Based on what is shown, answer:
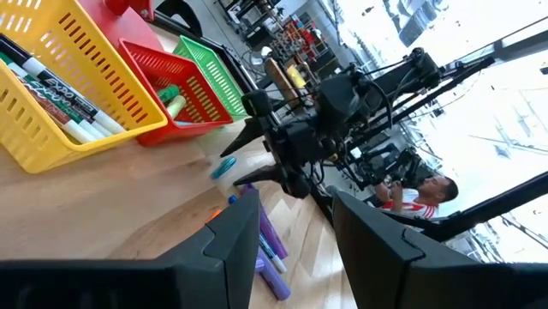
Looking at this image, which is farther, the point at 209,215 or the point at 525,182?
the point at 525,182

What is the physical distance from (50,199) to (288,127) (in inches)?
11.86

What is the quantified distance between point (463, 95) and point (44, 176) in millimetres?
4600

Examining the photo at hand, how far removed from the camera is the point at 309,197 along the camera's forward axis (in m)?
0.74

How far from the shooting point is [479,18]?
3378mm

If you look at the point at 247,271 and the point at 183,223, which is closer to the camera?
the point at 247,271

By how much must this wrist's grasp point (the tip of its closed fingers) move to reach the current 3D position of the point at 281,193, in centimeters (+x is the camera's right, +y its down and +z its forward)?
(0.2, 5.9, 48.1)

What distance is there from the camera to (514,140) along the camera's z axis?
11.721 ft

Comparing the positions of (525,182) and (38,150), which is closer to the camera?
(38,150)

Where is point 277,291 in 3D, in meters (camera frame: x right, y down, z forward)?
(0.003, 0.174, 0.357)

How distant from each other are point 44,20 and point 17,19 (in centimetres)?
1.9

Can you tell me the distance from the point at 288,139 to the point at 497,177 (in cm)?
454.2

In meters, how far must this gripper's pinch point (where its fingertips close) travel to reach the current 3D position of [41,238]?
0.18

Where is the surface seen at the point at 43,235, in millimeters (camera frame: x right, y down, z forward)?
(-154, 52, 181)

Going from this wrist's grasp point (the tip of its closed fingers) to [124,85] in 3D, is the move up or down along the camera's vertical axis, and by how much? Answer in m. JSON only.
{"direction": "up", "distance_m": 0.088}

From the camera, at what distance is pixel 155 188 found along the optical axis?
29.1 cm

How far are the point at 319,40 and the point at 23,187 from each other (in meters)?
4.85

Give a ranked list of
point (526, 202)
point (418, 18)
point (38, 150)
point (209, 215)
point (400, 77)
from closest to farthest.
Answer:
point (38, 150) < point (209, 215) < point (400, 77) < point (526, 202) < point (418, 18)

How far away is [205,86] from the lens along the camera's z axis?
42.2 centimetres

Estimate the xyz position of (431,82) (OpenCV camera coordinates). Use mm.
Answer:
(314, -149, 557)

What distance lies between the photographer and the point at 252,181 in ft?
1.46

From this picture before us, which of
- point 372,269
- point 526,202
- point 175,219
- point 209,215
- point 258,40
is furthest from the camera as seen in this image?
point 258,40

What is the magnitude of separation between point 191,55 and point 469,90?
4.37m

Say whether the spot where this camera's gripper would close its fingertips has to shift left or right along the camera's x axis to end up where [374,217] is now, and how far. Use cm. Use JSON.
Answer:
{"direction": "right", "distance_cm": 1.9}

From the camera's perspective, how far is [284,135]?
42.7 cm

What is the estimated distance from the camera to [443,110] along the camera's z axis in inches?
154.34

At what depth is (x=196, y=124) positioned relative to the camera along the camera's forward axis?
0.32m
